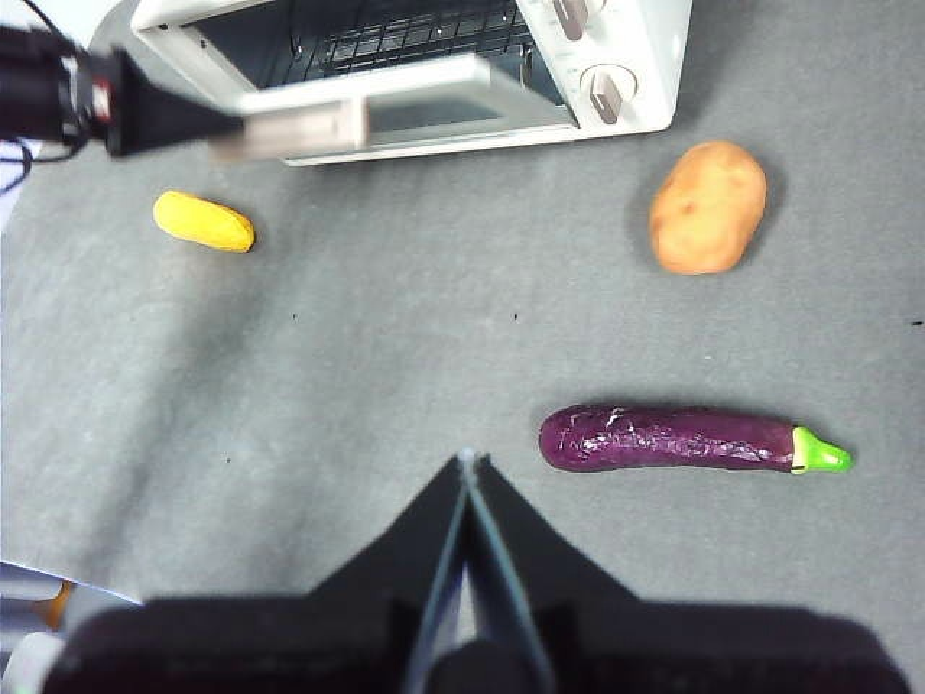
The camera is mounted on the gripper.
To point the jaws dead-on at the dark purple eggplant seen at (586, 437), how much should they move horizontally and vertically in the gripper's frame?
Right 6.8 centimetres; down 12.1 centimetres
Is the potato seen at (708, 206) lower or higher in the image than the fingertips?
Higher
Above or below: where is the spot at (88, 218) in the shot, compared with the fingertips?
Above
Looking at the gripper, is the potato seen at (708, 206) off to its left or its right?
Right
